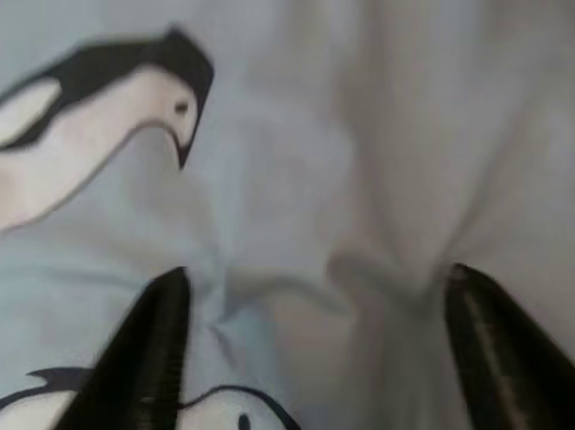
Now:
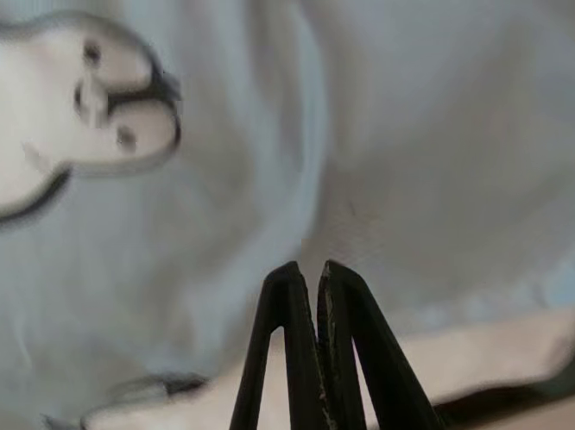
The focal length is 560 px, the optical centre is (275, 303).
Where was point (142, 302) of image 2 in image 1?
out of view
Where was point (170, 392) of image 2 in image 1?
out of view
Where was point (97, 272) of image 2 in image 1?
out of view
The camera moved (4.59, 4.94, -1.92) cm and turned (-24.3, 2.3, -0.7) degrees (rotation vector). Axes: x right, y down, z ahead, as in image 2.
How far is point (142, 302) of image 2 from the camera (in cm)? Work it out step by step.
Same point in image 1: out of view, so can't triangulate
Depth ≈ 19.5 cm
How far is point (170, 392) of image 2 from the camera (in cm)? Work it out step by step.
Same point in image 1: out of view, so can't triangulate
Depth ≈ 24.6 cm
